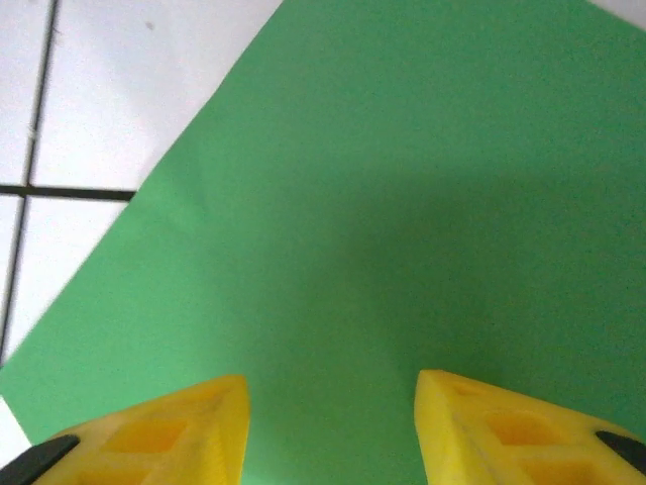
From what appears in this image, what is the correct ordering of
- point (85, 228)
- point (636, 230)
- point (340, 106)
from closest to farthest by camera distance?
point (636, 230), point (340, 106), point (85, 228)

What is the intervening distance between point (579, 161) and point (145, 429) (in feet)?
0.342

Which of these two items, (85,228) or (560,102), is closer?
(560,102)

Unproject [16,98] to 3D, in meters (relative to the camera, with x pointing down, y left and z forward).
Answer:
(-0.054, 0.112, 0.145)

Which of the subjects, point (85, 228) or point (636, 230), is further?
point (85, 228)

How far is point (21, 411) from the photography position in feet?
0.427

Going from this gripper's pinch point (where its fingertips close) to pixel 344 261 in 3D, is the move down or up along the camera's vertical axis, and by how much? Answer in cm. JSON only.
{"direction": "up", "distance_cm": 3.1}

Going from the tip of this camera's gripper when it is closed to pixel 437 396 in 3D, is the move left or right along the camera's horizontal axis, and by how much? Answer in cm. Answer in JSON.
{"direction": "right", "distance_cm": 2.0}

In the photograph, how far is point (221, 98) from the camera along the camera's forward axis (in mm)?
118

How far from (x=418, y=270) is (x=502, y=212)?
0.076 feet

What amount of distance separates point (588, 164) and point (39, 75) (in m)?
0.175

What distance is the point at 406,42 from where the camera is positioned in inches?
4.03

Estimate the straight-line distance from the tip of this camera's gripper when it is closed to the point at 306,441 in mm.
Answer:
18

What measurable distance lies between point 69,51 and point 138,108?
0.134ft

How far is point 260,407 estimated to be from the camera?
0.344 ft

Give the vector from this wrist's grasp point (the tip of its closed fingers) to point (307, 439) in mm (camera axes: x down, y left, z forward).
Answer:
(14, 6, 7)

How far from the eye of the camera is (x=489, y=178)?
0.093 metres

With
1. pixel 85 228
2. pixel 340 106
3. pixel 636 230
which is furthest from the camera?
pixel 85 228

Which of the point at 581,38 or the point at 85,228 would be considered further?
the point at 85,228

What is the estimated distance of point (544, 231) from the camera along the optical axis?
0.291 ft

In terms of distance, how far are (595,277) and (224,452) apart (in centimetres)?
8.4

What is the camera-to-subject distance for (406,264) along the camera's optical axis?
97mm

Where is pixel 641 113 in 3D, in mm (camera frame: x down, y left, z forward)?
(-29, -69, 85)

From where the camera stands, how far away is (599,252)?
85 millimetres

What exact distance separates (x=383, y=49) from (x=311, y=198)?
0.142ft

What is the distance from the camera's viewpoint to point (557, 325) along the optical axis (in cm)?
8.6

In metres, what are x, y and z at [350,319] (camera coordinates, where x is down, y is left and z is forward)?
(0.018, -0.007, 0.100)
